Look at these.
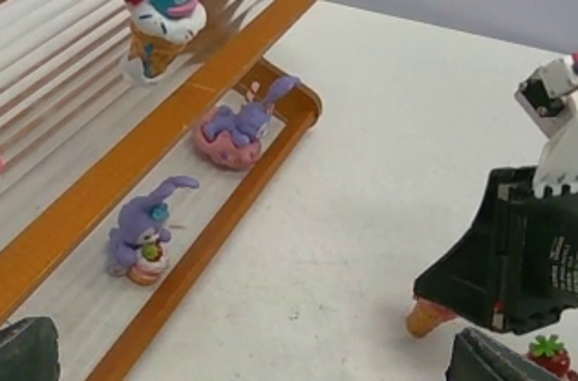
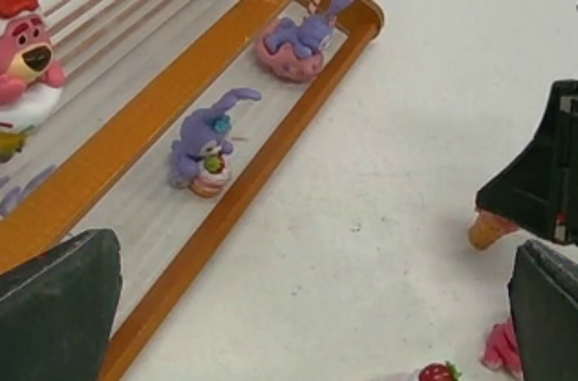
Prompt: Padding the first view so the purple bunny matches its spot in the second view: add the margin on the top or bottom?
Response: bottom

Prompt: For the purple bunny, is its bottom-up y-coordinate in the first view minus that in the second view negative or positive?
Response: negative

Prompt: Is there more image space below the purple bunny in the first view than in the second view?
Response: no

